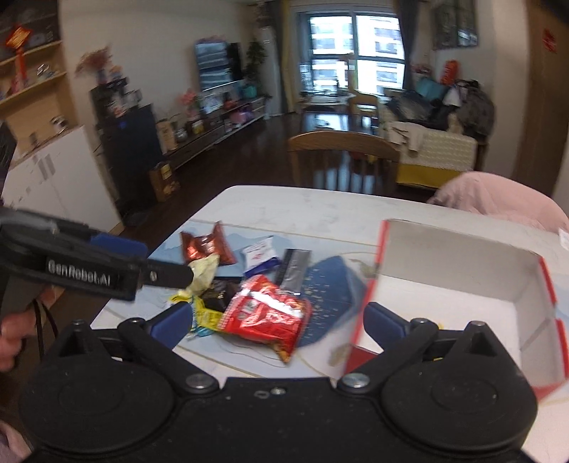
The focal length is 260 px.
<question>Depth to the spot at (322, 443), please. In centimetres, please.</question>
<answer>4 cm</answer>
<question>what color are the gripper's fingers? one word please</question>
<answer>black</answer>
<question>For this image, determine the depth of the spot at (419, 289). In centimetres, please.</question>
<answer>38 cm</answer>
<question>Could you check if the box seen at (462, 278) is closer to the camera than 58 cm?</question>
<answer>yes</answer>
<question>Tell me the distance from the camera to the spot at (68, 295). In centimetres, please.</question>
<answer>142 cm</answer>
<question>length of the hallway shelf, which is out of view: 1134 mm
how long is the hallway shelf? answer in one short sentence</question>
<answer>the hallway shelf is 1134 mm long.</answer>
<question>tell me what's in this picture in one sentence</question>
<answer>a black gripper is over a table with a pile of small packaged items and an open box with a white inside, and there's a wooden chair and a living area behind it.</answer>
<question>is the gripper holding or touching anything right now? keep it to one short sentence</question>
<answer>no, the gripper is open and isn't holding anything.</answer>
